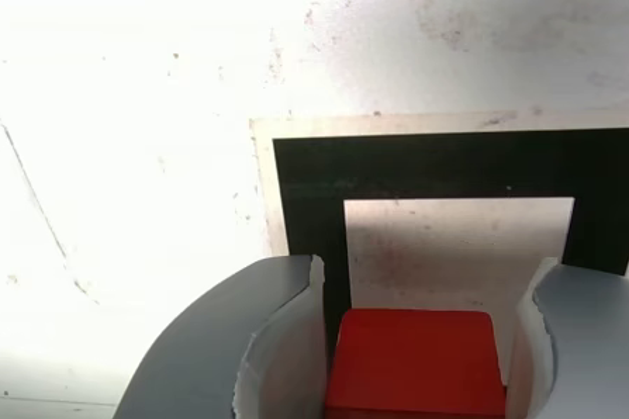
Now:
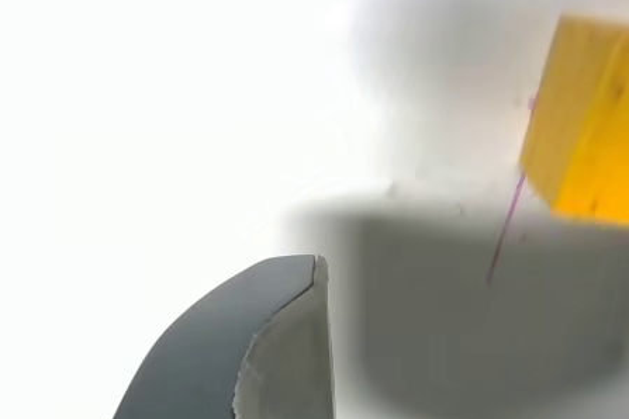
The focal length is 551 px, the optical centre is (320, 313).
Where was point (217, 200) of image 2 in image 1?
out of view
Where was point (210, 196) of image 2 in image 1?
out of view
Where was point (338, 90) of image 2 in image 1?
out of view
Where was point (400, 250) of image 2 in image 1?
out of view
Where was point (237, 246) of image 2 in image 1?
out of view
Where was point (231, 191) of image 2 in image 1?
out of view
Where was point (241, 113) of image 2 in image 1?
out of view
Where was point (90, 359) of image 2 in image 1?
out of view
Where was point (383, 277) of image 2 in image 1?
out of view
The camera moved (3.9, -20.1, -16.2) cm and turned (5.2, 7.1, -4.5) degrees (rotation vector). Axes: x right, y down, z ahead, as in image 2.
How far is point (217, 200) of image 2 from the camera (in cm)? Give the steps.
Match in image 1: out of view, so can't triangulate
Depth by eye ~ 17.9 cm
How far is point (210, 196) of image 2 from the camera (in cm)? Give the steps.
Match in image 1: out of view, so can't triangulate
Depth by eye ~ 17.9 cm
